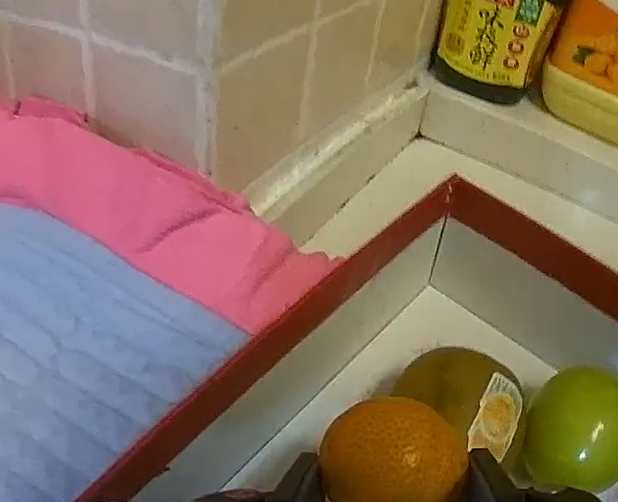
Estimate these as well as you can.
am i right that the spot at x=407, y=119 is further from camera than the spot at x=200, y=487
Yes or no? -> yes
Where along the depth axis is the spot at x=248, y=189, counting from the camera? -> 300 mm
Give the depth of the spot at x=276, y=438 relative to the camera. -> 222 mm
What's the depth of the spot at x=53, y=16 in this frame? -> 261 mm
